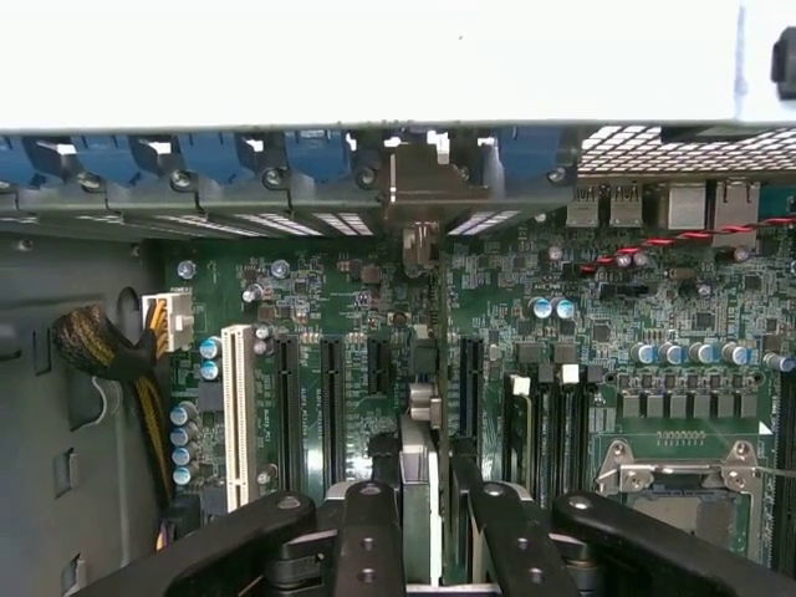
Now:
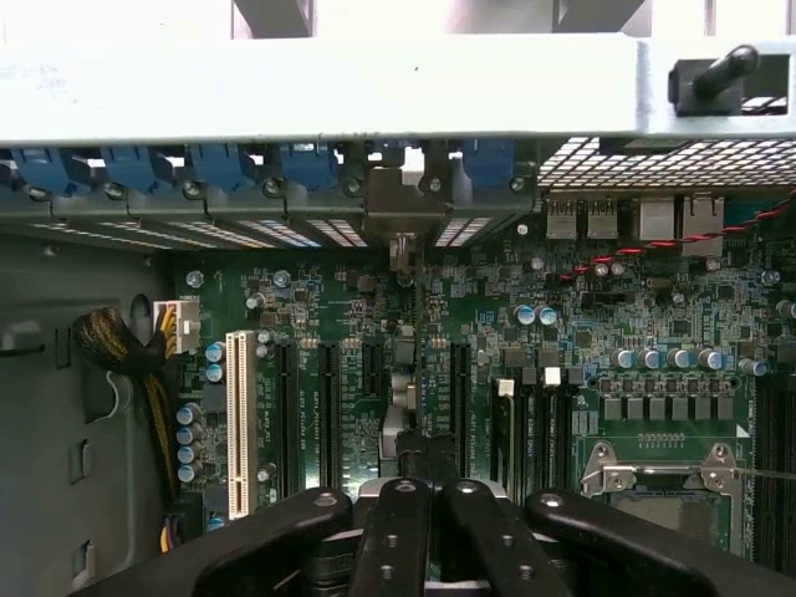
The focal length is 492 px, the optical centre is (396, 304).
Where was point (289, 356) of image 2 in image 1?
[289, 352]
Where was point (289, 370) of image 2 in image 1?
[289, 367]
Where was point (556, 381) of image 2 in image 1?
[574, 379]
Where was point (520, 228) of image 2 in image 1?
[538, 215]
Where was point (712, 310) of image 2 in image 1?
[737, 302]
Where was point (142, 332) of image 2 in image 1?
[130, 330]
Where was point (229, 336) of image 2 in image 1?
[225, 332]
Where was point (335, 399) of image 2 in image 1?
[338, 397]
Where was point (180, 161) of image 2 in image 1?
[166, 147]
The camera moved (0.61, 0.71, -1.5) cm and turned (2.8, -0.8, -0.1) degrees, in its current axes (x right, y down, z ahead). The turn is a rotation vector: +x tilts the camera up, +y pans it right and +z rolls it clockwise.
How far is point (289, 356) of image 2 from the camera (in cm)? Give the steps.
Same point in image 1: (289, 352)
Lens distortion: small
With the camera's turn undone = (289, 352) rotated by (-2.8, 0.8, 0.1) degrees = (295, 376)
Parallax in y = 376 - 356 = 20 px
Pixels from centre = 376 - 304 = 72 px
Depth = (focal length · move down - pixels from centre · move ahead) / parallax = (492 · 0.71 - 72 · (-1.5)) / 20 = (349.32 - (-108)) / 20 = 457.32 / 20 = 22.9 cm
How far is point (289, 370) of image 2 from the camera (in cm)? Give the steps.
Same point in image 1: (289, 367)
Lens distortion: small
With the camera's turn undone = (289, 367) rotated by (-2.8, 0.8, 0.1) degrees = (295, 391)
Parallax in y = 391 - 370 = 21 px
Pixels from centre = 391 - 304 = 87 px
Depth = (focal length · move down - pixels from centre · move ahead) / parallax = (492 · 0.71 - 87 · (-1.5)) / 21 = (349.32 - (-130.5)) / 21 = 479.82 / 21 = 22.8 cm
